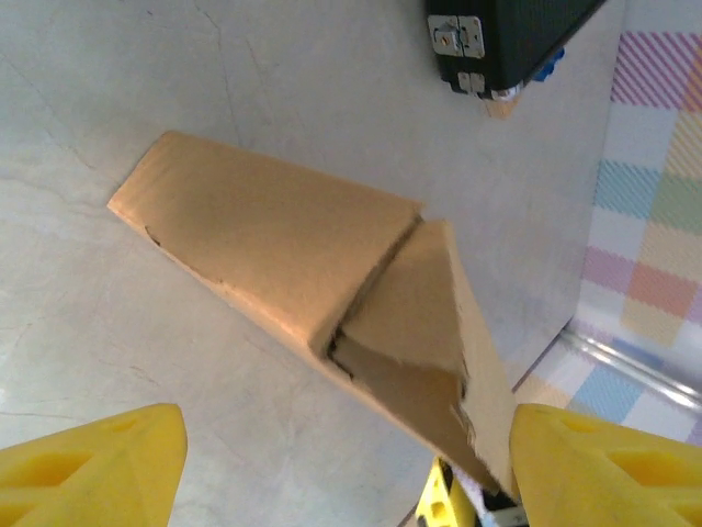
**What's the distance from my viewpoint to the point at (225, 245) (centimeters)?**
Approx. 14.9cm

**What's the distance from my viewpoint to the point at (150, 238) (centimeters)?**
Approx. 18.1cm

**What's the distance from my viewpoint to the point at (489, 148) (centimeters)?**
Approx. 41.9cm

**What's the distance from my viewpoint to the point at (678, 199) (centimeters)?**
Approx. 57.9cm

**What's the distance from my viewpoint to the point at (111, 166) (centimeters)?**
Approx. 20.8cm

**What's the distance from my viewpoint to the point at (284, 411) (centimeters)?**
Approx. 37.6cm

